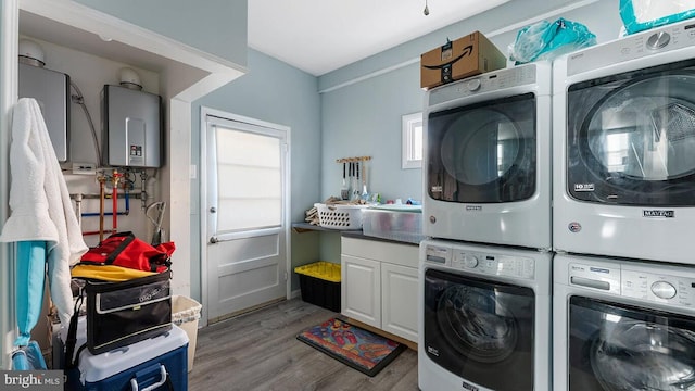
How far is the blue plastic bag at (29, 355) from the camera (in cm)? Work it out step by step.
Endpoints: (11, 359), (44, 359)
Real size ≈ 14.2 cm
Size in the image = 44 - 11 = 33 px
Focal length ≈ 290 px
Depth = focal length * real size / size in the image = 290 * 14.2 / 33 = 124.8 cm
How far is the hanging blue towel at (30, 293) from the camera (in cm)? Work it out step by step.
Endpoints: (28, 241), (27, 345)
Real size ≈ 33.3 cm
Size in the image = sqrt((28 - 27)^2 + (345 - 241)^2) = 104 px
Depth = focal length * real size / size in the image = 290 * 33.3 / 104 = 92.9 cm
